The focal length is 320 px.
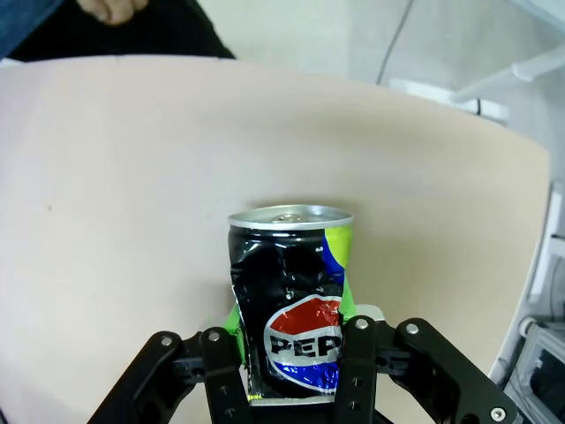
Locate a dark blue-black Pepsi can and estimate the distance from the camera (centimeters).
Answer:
(290, 299), 11.5 centimeters

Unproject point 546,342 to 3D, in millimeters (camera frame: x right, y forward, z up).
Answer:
(1050, 895, -494)

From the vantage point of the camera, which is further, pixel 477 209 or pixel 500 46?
pixel 500 46

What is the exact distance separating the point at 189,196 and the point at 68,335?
0.14 m

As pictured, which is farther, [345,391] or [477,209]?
[477,209]

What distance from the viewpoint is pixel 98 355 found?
0.591 ft

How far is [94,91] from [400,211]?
0.608 ft

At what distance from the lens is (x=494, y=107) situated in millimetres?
966

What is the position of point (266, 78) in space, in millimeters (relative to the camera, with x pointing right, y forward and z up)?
(-8, 153, 71)

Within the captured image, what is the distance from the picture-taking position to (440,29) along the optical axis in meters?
0.93

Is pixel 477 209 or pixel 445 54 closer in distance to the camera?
pixel 477 209

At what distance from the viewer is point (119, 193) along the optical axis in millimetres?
164

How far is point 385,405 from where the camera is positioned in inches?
6.81

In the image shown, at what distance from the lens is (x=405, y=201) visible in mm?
157

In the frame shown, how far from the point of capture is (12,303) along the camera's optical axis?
0.594 feet

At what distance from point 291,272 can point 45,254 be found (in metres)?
0.17

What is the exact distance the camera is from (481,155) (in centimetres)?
15.1

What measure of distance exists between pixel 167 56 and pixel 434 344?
183 millimetres
